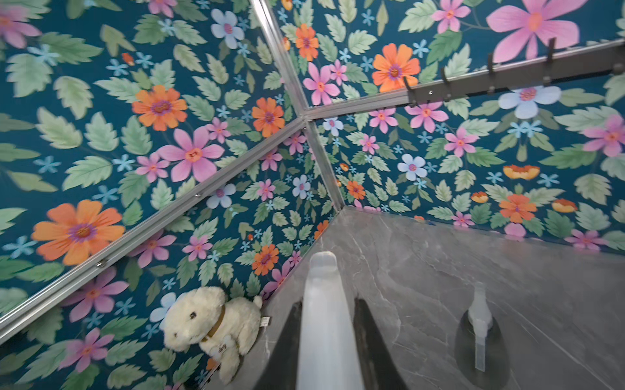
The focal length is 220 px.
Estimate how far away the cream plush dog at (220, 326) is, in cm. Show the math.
Actual span ≈ 22.2 cm
Opposite edges: (177, 300), (252, 346)
Span in pixels = sqrt((252 - 177)^2 + (346 - 300)^2) = 88 px
Distance from the camera = focal length * actual span / span in pixels = 220 * 22.2 / 88 = 55.5 cm
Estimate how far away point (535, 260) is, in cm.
50.5
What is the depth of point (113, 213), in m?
0.453
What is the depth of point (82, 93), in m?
0.410
